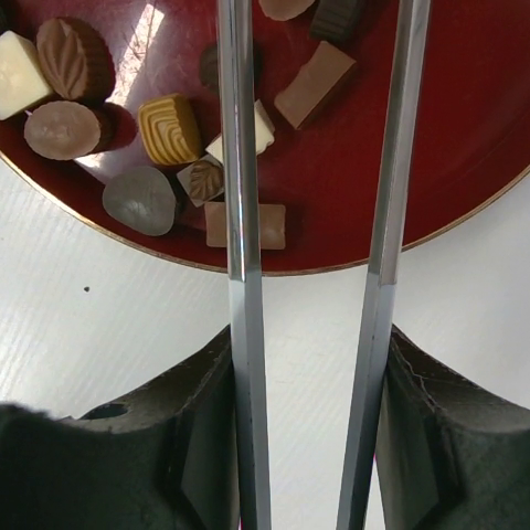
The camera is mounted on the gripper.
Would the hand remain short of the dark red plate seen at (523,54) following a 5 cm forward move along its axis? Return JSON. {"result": true}
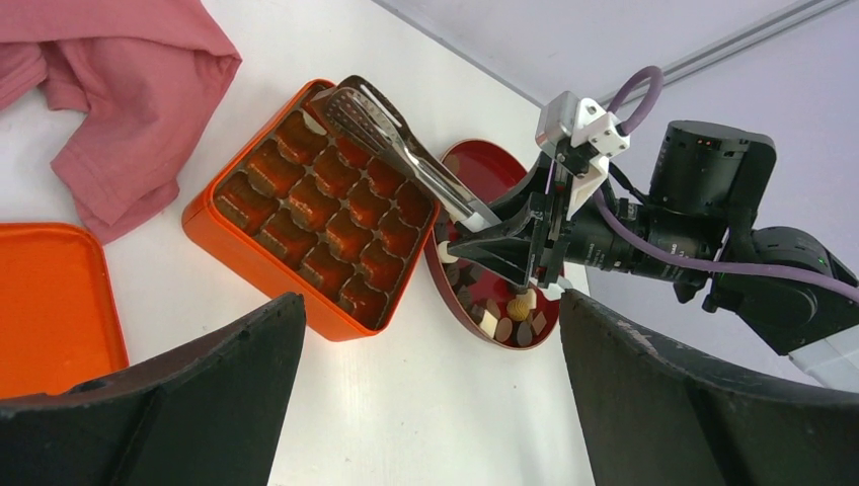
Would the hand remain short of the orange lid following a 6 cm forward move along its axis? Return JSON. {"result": false}
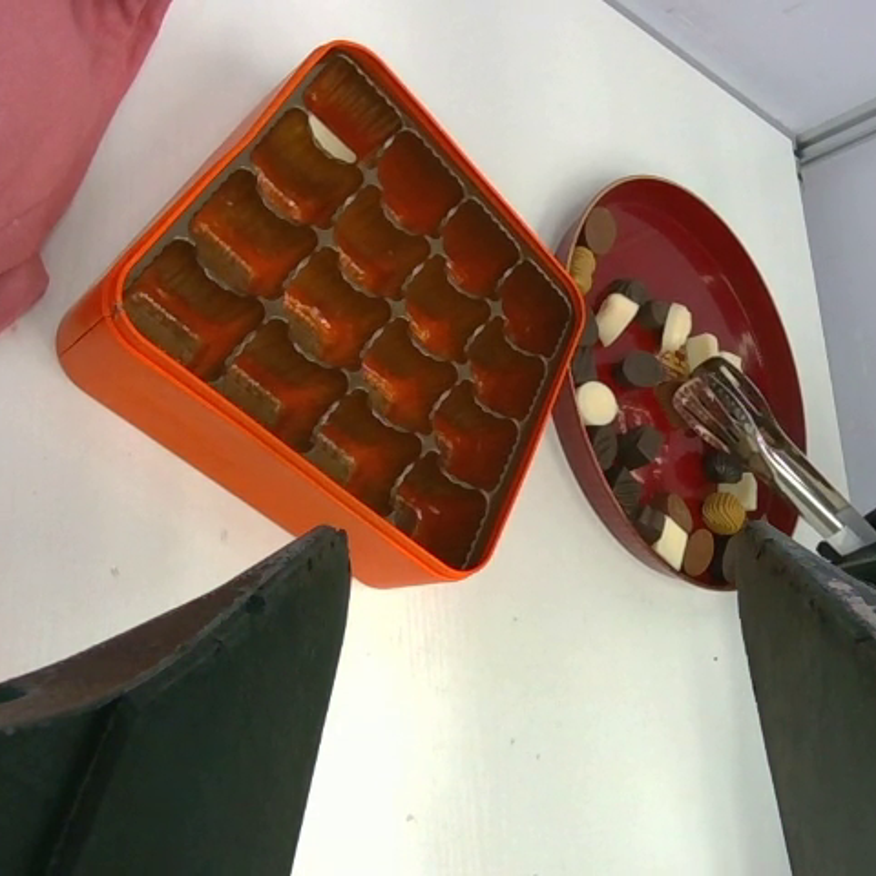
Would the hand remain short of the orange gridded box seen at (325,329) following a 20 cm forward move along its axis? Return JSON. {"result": false}
